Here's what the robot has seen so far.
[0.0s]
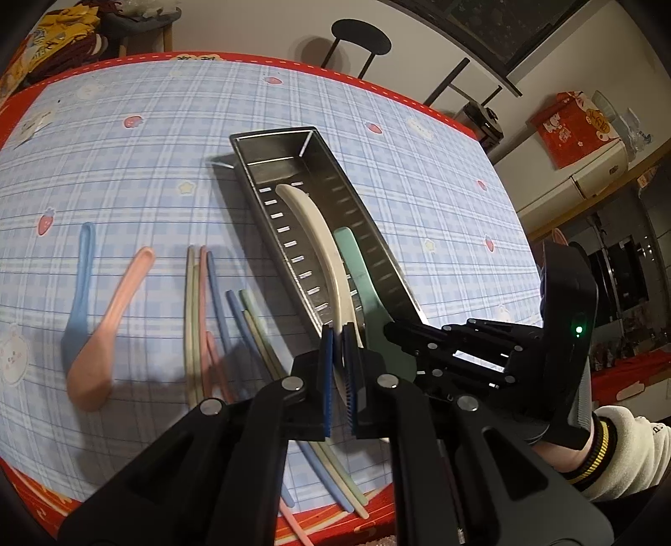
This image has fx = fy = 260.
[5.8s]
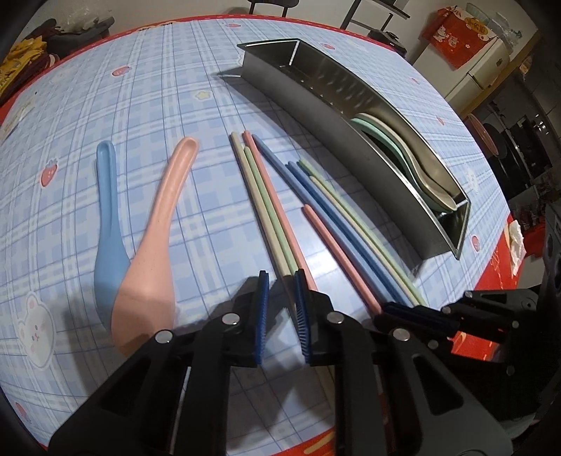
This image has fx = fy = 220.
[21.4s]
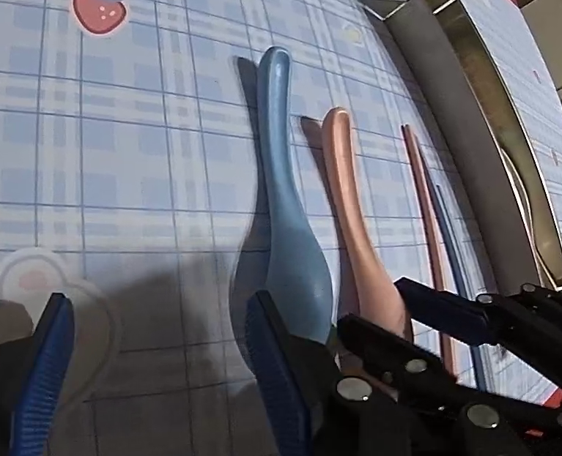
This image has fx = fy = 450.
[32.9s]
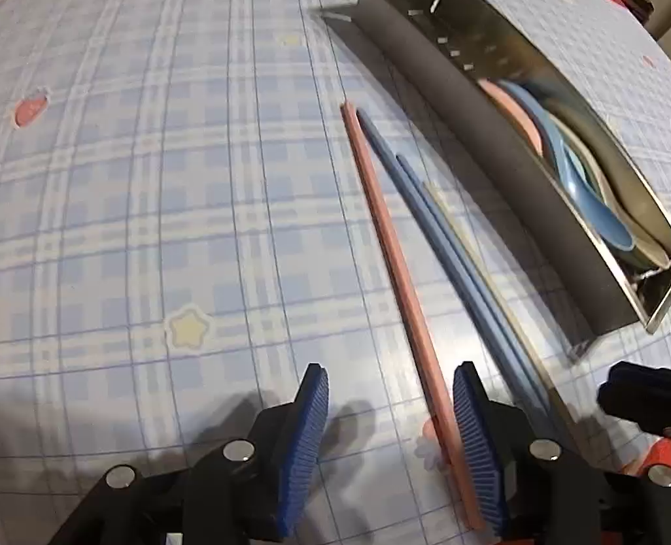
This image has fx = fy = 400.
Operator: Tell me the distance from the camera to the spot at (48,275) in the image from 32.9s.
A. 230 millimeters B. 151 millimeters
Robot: B
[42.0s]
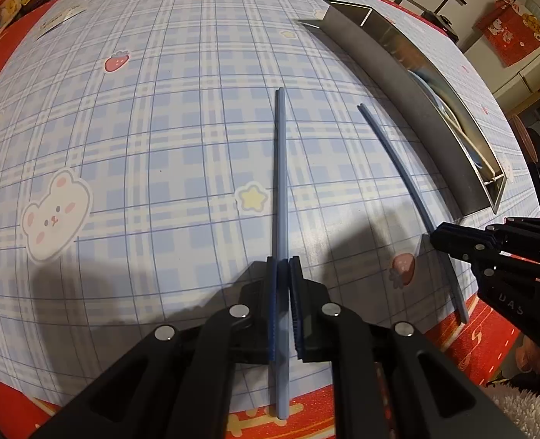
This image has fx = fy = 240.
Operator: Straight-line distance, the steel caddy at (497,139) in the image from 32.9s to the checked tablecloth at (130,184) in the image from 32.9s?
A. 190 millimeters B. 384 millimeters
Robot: A
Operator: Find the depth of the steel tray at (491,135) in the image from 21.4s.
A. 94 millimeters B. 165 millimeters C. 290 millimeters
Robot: C
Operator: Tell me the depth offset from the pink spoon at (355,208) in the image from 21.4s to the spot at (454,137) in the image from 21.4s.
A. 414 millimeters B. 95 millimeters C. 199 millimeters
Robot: B
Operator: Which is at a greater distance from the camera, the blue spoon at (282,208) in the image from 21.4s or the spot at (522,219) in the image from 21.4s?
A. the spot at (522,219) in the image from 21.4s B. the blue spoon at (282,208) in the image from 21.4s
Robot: A
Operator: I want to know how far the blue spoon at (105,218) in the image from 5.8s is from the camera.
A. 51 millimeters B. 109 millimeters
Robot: B
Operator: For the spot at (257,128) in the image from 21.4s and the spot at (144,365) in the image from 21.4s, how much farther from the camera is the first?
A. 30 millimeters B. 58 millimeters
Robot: B
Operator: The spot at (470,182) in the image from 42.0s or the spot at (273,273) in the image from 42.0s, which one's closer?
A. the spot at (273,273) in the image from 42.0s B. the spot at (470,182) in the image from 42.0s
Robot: A
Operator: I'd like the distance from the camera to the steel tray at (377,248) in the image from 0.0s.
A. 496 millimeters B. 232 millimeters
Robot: B
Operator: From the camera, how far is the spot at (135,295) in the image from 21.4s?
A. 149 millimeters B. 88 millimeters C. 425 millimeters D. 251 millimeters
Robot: A
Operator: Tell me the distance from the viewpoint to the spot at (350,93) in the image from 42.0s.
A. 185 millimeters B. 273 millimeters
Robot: A
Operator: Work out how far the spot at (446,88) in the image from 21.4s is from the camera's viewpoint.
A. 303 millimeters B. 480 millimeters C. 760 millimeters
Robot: A
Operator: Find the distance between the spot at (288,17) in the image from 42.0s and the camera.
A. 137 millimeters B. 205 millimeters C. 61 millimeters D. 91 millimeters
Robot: B
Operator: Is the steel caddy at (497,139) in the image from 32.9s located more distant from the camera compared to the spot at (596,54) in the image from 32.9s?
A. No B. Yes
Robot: A
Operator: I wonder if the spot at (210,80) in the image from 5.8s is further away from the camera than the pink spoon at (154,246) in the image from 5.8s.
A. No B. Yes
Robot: B
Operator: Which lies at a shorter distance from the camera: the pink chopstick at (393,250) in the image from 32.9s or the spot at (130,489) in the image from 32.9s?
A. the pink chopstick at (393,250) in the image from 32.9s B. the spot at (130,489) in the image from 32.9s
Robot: B
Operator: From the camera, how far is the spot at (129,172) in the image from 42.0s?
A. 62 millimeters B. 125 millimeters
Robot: B
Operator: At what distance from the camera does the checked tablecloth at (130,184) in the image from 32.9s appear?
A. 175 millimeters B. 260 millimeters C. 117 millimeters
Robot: A
